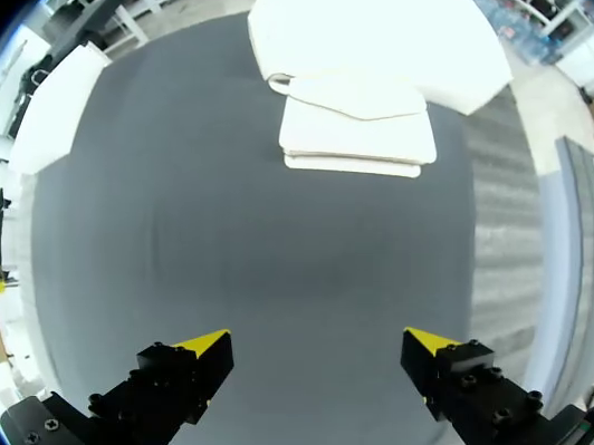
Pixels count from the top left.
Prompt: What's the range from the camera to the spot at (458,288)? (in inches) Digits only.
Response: 11.5

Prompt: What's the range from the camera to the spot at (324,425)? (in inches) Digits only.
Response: 11.0

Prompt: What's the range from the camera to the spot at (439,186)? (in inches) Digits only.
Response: 12.3

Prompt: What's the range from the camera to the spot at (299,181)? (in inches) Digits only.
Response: 13.0

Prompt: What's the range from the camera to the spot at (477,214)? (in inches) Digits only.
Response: 11.9

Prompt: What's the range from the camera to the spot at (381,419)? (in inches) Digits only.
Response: 10.7

